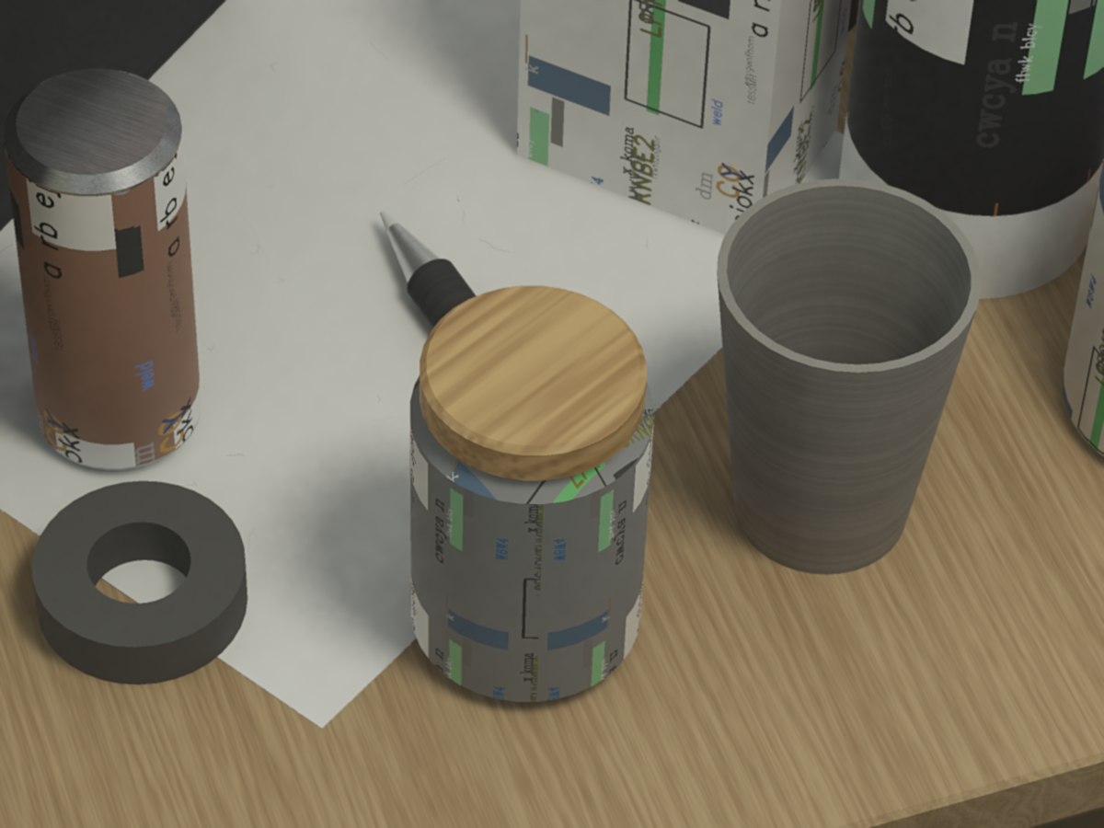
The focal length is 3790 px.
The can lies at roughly 114 cm from the camera.
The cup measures 7 cm across.
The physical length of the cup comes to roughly 13 cm.
